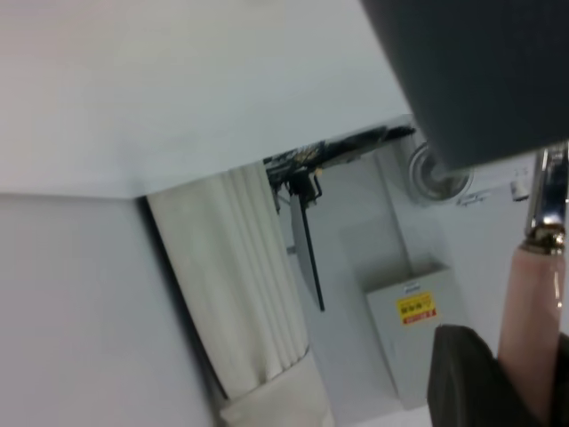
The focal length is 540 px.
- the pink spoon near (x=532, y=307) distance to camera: 0.11 metres
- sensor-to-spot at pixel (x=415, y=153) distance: 2.69 metres
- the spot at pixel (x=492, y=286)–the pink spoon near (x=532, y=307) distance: 3.28 metres
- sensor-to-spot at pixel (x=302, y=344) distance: 0.87 metres
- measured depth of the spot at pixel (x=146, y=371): 0.63 metres
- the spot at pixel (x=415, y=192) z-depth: 3.15 metres
